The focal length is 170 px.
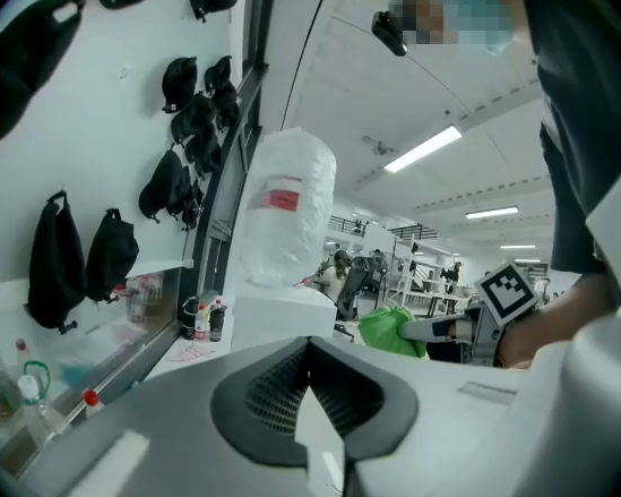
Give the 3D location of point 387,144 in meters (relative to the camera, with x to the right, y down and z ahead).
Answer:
(1.193, -1.620, 2.304)

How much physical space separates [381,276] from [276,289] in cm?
387.5

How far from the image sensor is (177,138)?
511 millimetres

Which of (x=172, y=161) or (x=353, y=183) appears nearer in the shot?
(x=172, y=161)

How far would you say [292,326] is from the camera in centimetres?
41.3

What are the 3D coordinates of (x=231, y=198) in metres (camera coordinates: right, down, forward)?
(-0.808, -0.514, 1.623)

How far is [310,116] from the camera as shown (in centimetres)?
207.6

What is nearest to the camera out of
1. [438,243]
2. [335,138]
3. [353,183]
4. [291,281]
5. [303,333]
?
[303,333]

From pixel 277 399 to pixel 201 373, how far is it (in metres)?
0.040

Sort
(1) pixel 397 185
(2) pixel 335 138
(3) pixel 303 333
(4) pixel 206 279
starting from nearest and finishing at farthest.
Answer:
1. (3) pixel 303 333
2. (4) pixel 206 279
3. (2) pixel 335 138
4. (1) pixel 397 185

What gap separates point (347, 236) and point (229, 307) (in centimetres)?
398.2

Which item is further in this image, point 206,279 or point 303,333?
point 206,279

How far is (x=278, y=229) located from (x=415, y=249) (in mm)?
3924

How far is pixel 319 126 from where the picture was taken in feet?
7.408

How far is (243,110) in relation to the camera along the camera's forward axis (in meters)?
1.038

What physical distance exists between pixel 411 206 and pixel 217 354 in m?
4.979

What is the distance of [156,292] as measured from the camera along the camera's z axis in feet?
2.556

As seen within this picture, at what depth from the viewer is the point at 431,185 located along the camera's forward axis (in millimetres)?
2967

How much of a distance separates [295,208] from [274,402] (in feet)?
1.385

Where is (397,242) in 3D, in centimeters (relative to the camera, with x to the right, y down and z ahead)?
(216.4, -14.8, 399.4)

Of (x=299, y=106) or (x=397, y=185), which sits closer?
(x=299, y=106)

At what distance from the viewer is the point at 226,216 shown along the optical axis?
5.216 ft

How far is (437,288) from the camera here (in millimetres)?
3670
